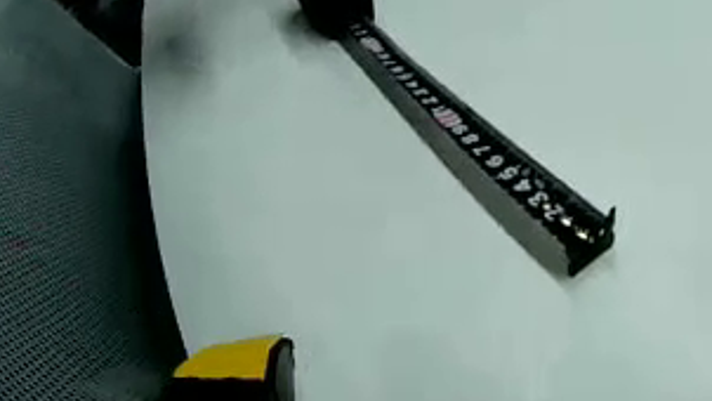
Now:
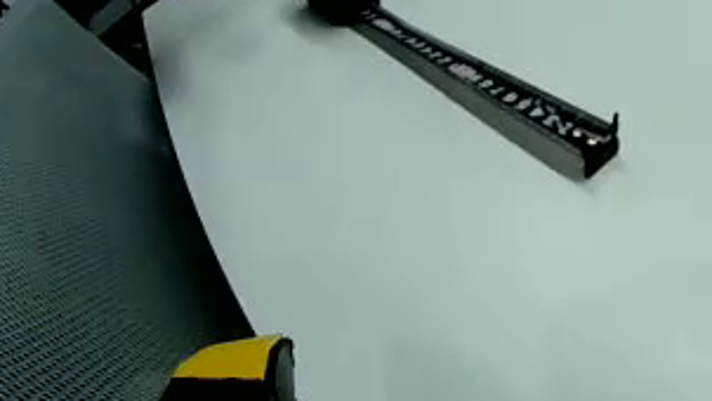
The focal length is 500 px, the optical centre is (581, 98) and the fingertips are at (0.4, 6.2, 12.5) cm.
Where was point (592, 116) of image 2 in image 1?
[587, 204]
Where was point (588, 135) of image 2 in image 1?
[578, 226]
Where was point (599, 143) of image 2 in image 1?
[590, 237]
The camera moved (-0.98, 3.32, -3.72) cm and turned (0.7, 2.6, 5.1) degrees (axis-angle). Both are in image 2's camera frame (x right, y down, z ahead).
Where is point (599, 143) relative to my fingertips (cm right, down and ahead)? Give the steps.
Same point in image 1: (590, 237)
Lens distortion: small
Corrected for the turn = (590, 237) rotated by (-0.7, -2.6, -5.1) degrees = (580, 243)
Shift in y = 243 - 143 = 100 px
Pixels from centre = 243 - 98 = 145 px
Depth = (focal length × move down - pixels from centre × move ahead) / shift = (500 × 3.32 - 145 × (-3.72)) / 100 = (1660 - (-539.4)) / 100 = 2199.4 / 100 = 22.0 cm
Right of the camera = (x - centre x) × depth / focal length = (599 - 581) × 22.0 / 500 = 0.8 cm
Down from the camera = (y - centre y) × depth / focal length = (143 - 98) × 22.0 / 500 = 2.0 cm
From the fingertips = (right, down, depth) - fingertips = (0.8, 2.0, 22.0) - (0.4, 6.2, 12.5) = (0.4, -4.2, 9.5) cm
Between the fingers? no
